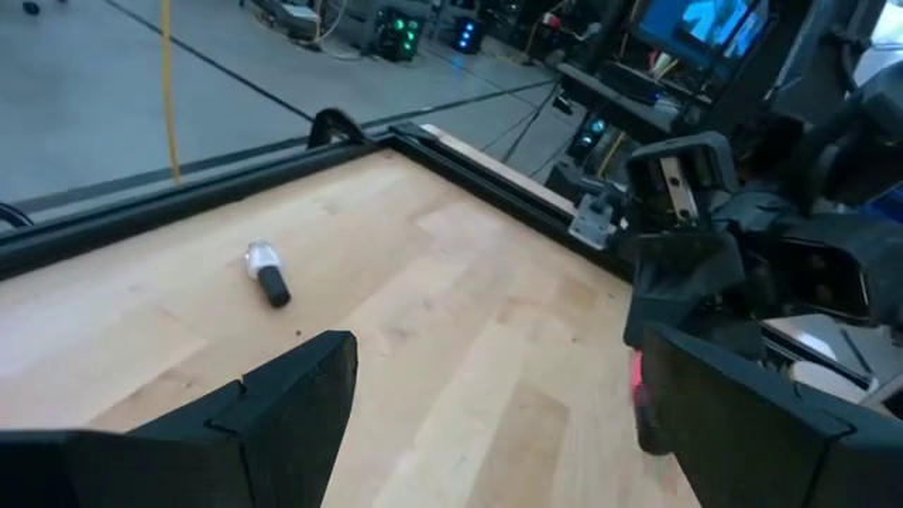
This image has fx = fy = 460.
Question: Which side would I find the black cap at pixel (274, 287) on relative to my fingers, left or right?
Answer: My answer: left.

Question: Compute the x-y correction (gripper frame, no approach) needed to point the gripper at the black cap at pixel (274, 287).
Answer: Move 14.2 cm to the left and 7.7 cm down.

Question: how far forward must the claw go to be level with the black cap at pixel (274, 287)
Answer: 20.8 cm from the fingertips.

